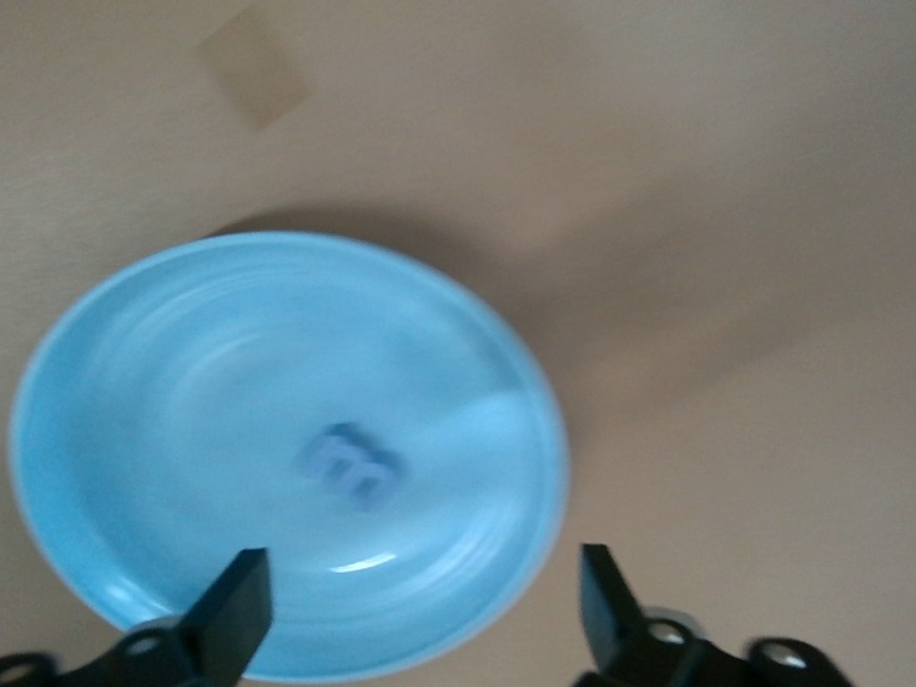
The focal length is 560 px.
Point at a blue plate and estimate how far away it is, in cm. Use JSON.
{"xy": [158, 372], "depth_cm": 20.3}
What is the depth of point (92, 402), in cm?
19.9
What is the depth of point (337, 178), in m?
0.191
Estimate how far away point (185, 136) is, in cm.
18.2
